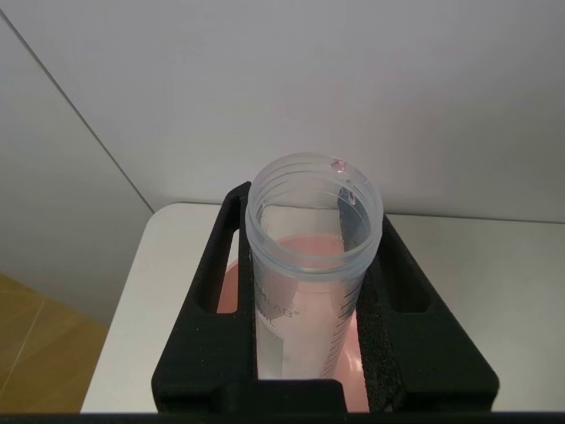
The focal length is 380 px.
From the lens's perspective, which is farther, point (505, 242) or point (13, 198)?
point (13, 198)

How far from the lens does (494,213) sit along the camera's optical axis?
31.9cm

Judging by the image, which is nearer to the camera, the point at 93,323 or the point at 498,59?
the point at 498,59

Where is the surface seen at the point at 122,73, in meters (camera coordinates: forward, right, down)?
(0.238, -0.103, -0.089)

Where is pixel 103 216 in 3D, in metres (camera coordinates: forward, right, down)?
(0.423, -0.204, 0.005)

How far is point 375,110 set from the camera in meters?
0.239

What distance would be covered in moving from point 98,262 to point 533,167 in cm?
54.8

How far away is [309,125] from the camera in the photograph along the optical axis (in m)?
0.259

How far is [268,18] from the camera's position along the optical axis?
195mm

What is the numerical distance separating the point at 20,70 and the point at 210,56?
13.5cm

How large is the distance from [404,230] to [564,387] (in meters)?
0.148

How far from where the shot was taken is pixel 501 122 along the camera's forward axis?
0.771 feet

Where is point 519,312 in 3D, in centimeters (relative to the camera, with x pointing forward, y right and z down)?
(28.4, 17.4, 7.4)

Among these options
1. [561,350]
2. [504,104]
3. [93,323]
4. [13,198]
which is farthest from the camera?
[93,323]

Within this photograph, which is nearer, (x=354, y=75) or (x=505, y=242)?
(x=354, y=75)

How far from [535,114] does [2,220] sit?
566 mm

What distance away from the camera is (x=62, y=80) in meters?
0.249

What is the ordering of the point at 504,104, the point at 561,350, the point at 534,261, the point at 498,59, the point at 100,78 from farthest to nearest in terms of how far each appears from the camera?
the point at 534,261
the point at 561,350
the point at 100,78
the point at 504,104
the point at 498,59

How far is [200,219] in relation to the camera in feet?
1.176

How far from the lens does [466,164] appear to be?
0.272 metres

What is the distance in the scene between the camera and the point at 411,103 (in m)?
0.231

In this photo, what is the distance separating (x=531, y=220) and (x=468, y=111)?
0.147 metres

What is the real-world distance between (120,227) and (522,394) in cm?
41.1
